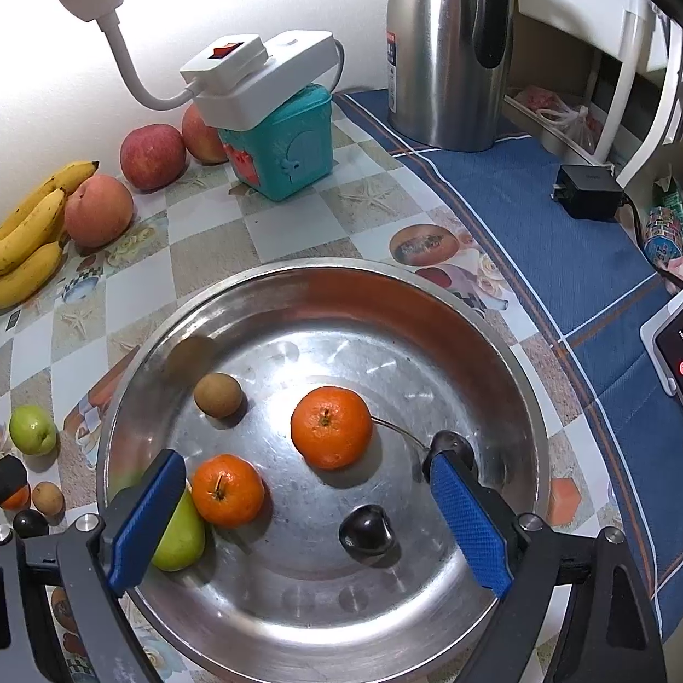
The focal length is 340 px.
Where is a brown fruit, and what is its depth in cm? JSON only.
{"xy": [218, 394], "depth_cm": 17.6}
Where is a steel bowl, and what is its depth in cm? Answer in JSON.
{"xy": [307, 271], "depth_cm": 18.7}
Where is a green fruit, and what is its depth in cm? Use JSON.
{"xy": [179, 533], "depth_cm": 14.1}
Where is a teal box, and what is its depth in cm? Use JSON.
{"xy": [280, 150], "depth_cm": 21.2}
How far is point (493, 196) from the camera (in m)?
0.23
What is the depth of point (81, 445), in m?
0.20
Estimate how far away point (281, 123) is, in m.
0.19
